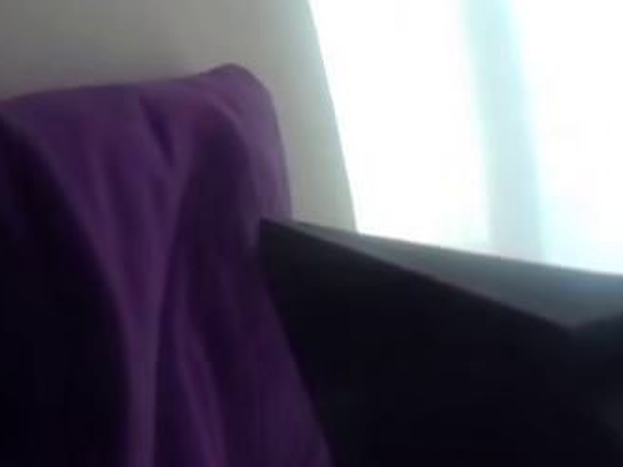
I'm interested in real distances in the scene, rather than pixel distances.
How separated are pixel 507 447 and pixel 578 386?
0.01 metres

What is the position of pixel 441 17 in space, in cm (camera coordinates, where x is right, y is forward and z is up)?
(13.4, 59.8, 19.6)

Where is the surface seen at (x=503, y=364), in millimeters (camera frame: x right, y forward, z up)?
(20, 64, -14)

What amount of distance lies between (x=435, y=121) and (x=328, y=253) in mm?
578

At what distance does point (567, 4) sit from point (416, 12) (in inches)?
6.20

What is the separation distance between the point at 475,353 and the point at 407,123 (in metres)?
0.60

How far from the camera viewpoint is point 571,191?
0.66 m

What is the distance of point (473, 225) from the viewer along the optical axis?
0.69m

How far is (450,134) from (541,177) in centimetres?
11.3

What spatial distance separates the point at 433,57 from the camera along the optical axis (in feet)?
2.02

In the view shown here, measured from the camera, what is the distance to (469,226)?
2.267 ft

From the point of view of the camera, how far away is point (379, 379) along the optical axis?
0.09 meters

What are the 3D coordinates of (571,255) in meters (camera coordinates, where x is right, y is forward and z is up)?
(0.297, 0.693, -0.040)

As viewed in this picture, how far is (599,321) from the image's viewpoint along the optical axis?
5.6 centimetres

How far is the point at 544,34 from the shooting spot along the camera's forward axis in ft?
1.95

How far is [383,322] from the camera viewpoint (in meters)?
0.08

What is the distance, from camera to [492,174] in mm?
662
